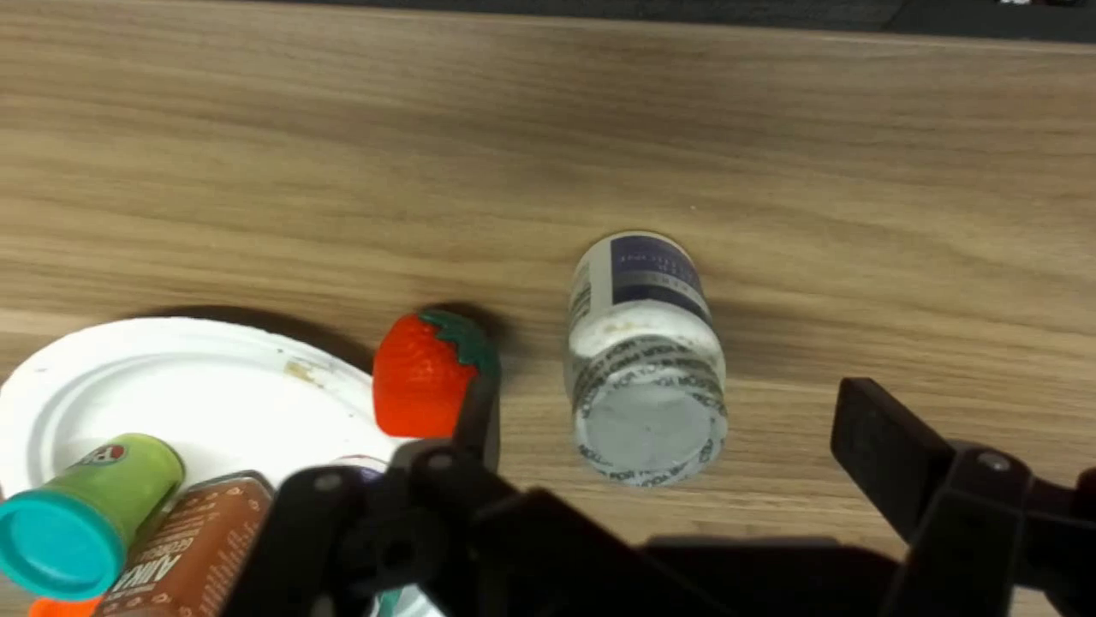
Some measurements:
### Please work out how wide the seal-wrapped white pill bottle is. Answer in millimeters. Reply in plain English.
Best guess: 44 mm.

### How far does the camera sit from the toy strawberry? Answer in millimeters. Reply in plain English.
Its depth is about 213 mm.

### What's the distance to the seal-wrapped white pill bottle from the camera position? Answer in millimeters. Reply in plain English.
I'd say 160 mm.

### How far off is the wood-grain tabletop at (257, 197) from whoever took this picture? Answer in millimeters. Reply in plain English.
The depth is 228 mm.

